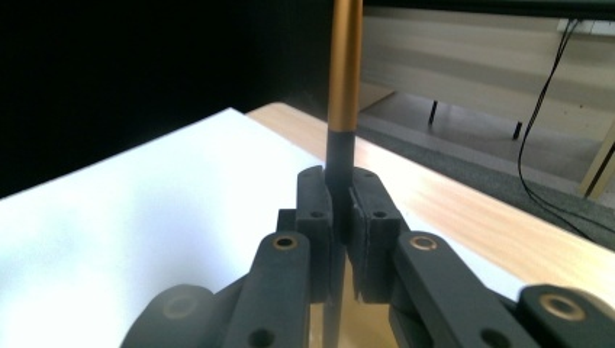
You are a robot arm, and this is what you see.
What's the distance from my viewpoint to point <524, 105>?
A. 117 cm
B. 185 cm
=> A
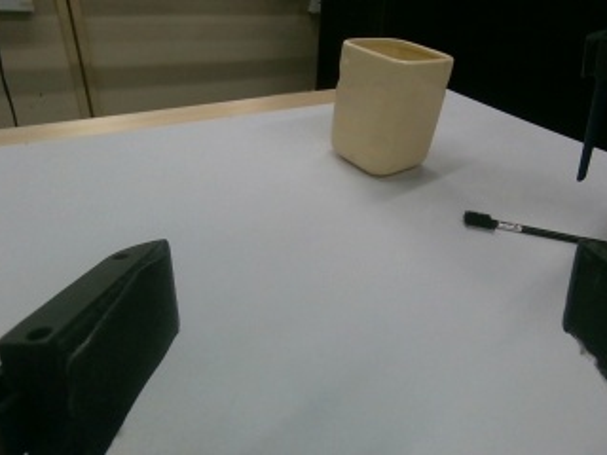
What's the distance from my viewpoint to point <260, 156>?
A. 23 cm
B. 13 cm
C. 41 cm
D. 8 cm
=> C
